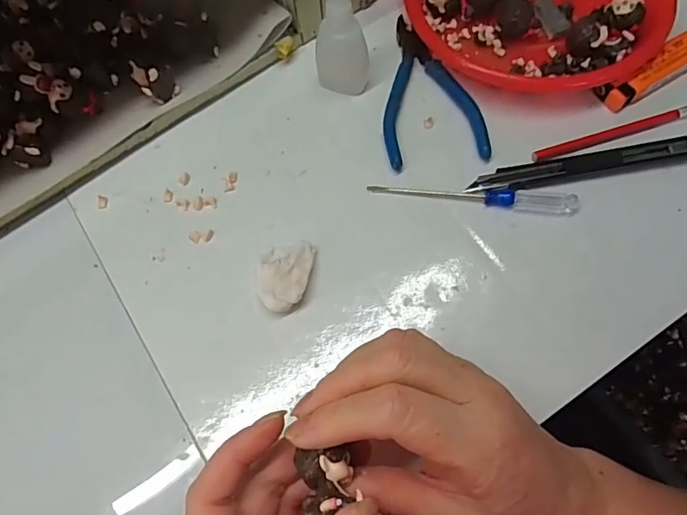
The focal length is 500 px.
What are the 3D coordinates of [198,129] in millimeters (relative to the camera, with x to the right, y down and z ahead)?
(-99, -87, 347)

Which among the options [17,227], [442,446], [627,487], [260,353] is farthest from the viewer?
[17,227]

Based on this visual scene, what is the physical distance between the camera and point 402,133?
339 millimetres

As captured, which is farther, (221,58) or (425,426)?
(221,58)

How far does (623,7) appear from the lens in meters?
0.339

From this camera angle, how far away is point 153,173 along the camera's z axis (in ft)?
1.101

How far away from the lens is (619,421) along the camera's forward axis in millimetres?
644

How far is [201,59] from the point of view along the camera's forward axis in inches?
13.81

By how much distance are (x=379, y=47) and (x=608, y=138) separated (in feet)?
0.556

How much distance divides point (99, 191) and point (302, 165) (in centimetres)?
13.5

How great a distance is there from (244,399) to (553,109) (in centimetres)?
27.6

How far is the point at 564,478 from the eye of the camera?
21.1 centimetres

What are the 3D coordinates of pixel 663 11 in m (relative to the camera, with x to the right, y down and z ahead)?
(0.210, -0.161, 0.336)

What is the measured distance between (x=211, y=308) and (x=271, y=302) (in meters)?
0.041

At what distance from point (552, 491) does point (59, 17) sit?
16.36 inches

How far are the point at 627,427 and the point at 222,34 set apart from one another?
656mm

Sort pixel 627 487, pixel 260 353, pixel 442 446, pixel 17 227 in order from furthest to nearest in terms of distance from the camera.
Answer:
1. pixel 17 227
2. pixel 260 353
3. pixel 627 487
4. pixel 442 446

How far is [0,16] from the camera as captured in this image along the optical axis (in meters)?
0.355

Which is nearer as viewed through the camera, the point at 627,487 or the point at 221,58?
the point at 627,487

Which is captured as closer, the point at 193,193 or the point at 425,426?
the point at 425,426

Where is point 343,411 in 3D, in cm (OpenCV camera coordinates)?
(0.0, 5.9, 19.0)

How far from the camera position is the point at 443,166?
1.068ft

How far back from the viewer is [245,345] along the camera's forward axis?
0.289 meters
